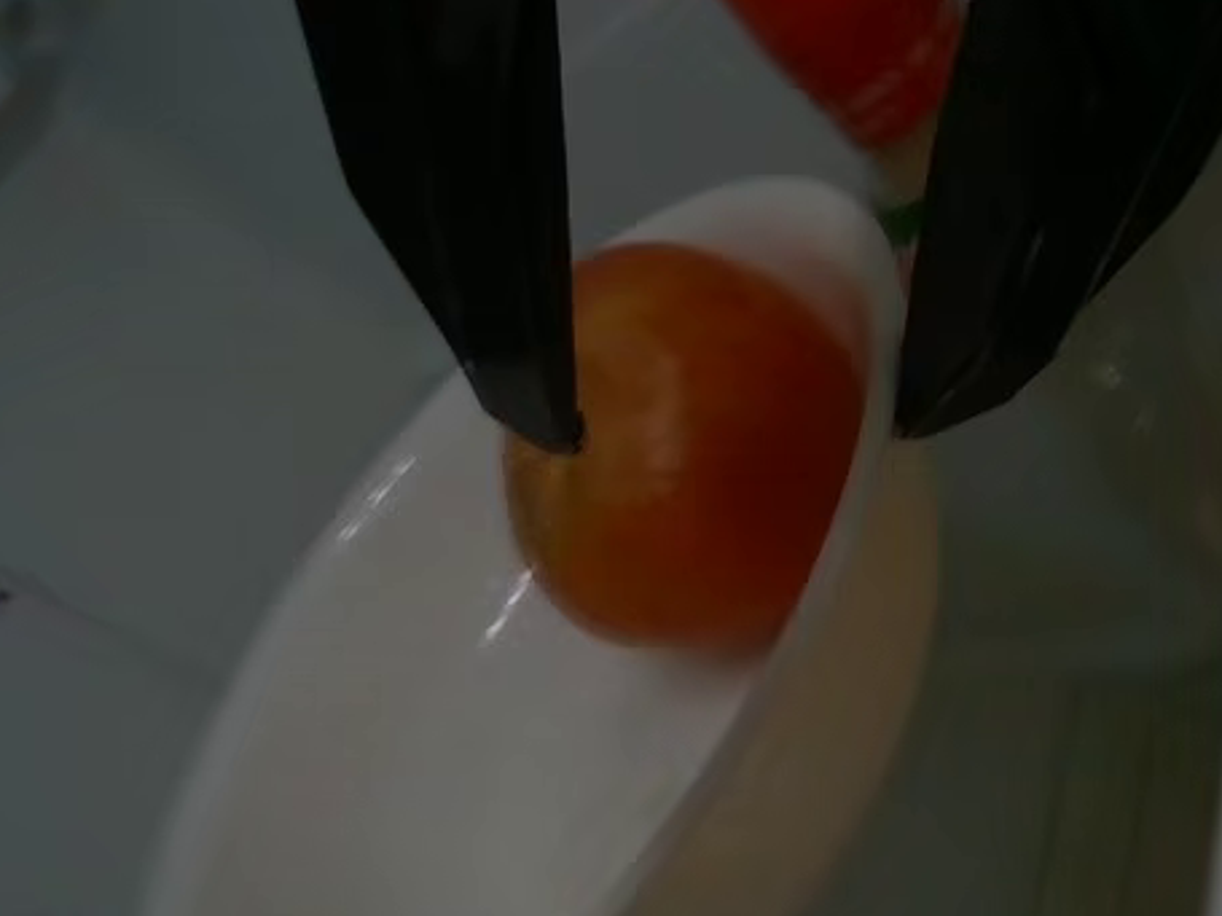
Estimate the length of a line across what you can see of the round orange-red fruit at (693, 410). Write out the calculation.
Actual size ≈ 5.5 cm
Edges: (620, 641), (743, 258)
Size in pixels = √((743 − 620)² + (641 − 258)²) = 402 px
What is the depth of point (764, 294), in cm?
13.7
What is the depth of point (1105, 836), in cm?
36.9
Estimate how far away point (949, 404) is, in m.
0.09
